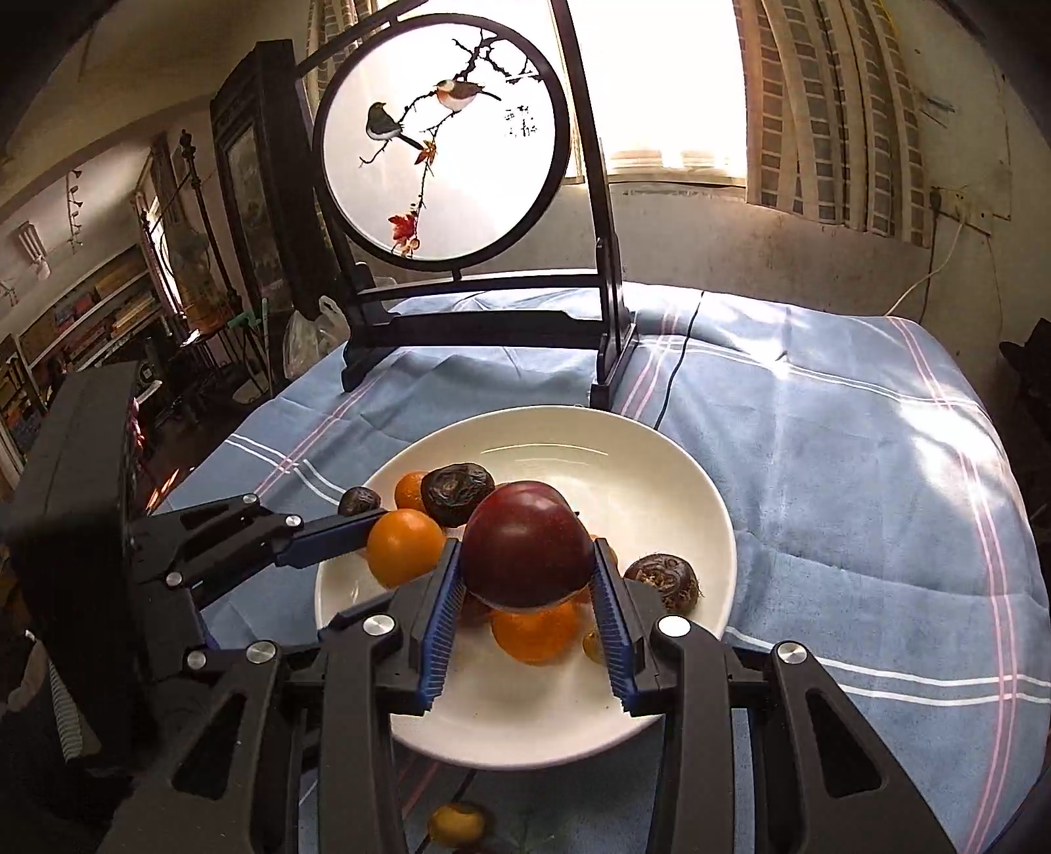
[request] Is the red fruit near x=527, y=552 less wide than 15 mm?
[reply] No.
[request] Look at the white plate near x=640, y=493. Is the red fruit near x=527, y=552 farther from the camera than that, or closer?
[reply] closer
